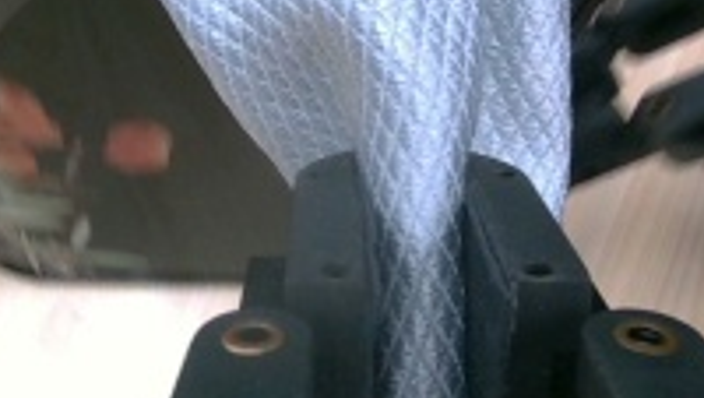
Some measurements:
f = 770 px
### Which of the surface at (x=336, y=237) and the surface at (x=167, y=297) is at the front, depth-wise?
I'd say the surface at (x=336, y=237).

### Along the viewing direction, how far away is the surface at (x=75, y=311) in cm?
Approximately 24.2 centimetres.

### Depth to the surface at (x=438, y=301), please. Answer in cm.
Close to 8.2 centimetres.

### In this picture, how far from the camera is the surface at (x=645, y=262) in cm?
The surface at (x=645, y=262) sits about 26.6 centimetres away.

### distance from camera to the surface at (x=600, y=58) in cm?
It's about 17.3 centimetres away.

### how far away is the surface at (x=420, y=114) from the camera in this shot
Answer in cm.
Somewhere near 8.0 centimetres.

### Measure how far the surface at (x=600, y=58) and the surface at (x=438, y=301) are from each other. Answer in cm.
roughly 11.1 centimetres

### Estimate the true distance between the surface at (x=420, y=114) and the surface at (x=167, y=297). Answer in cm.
~18.4 centimetres

